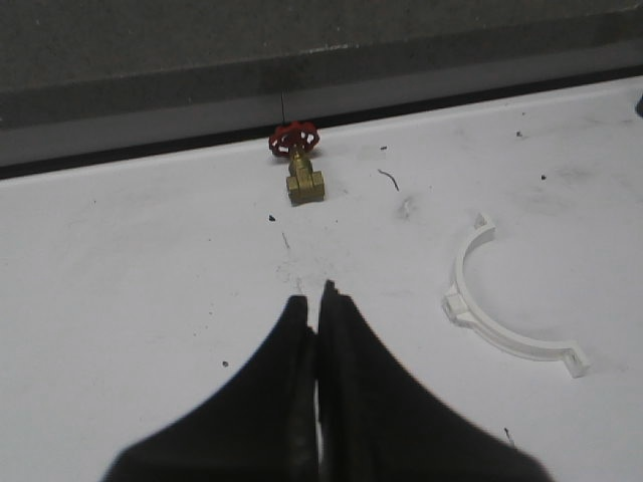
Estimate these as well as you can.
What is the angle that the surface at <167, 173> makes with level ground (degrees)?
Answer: 0
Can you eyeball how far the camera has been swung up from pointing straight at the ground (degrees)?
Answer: 37
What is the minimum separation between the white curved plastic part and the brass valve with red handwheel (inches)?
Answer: 5.3
